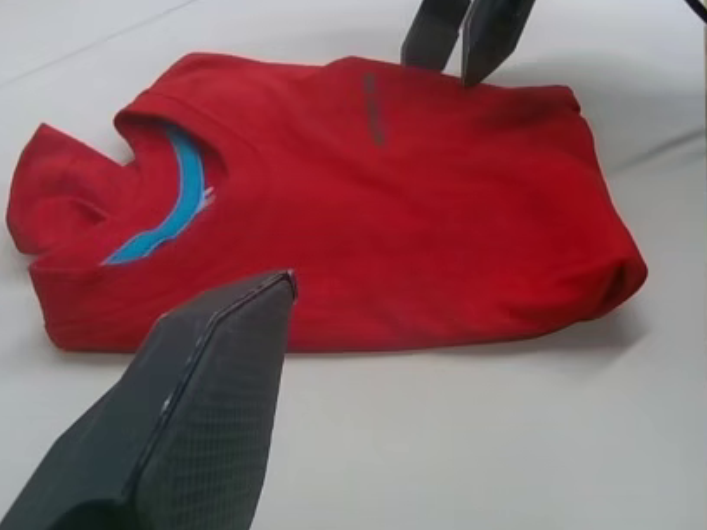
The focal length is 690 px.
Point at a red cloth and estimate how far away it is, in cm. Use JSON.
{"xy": [441, 213], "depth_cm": 27.3}
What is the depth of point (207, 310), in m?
0.078
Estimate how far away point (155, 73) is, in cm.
41.4
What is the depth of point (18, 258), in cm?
25.5
